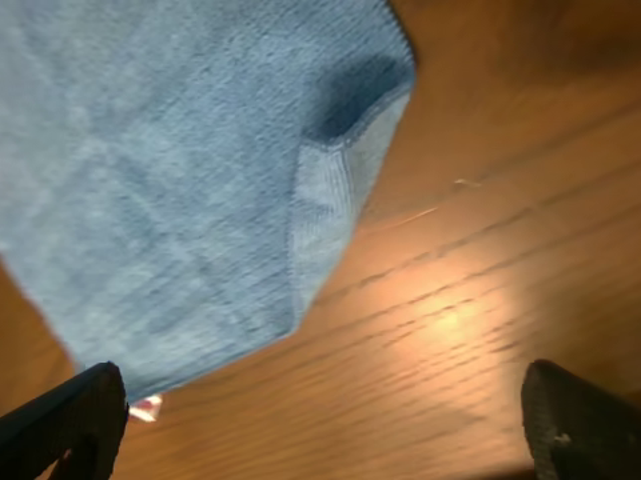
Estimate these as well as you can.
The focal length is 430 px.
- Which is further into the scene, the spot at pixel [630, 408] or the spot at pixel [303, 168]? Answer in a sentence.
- The spot at pixel [303, 168] is farther.
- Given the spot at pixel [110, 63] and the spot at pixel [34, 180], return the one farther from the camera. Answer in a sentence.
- The spot at pixel [34, 180] is more distant.
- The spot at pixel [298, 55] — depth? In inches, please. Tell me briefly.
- About 7.0 inches.
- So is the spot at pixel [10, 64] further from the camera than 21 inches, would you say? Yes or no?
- no
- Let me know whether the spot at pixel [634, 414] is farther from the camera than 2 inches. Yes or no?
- yes
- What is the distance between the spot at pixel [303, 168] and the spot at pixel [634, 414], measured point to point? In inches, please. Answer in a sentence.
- My estimate is 5.7 inches.
